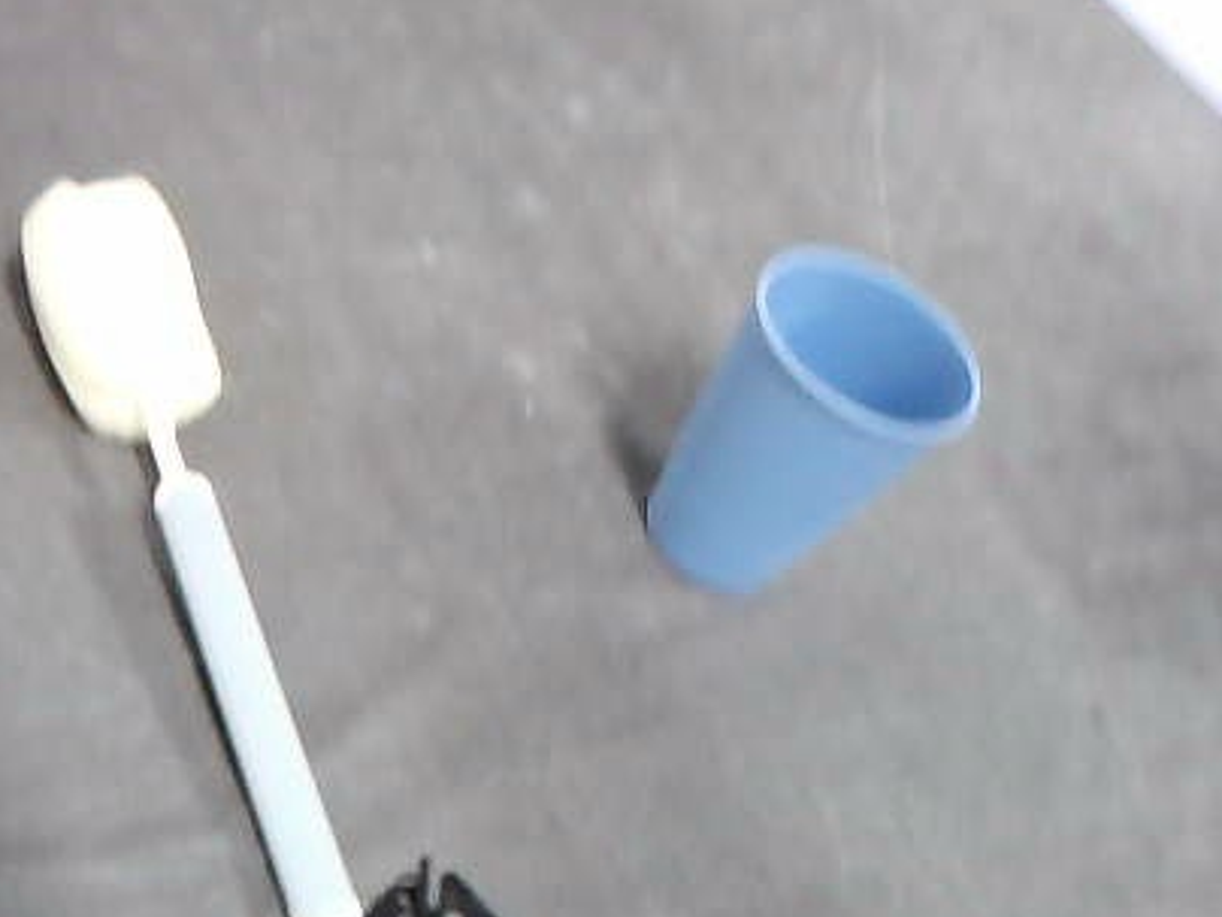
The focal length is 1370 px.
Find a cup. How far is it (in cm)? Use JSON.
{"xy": [812, 419], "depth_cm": 42.8}
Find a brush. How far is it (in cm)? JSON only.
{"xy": [225, 624], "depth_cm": 41.1}
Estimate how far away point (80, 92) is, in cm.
55.3
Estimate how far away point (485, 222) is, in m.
0.594
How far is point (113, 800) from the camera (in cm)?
38.6
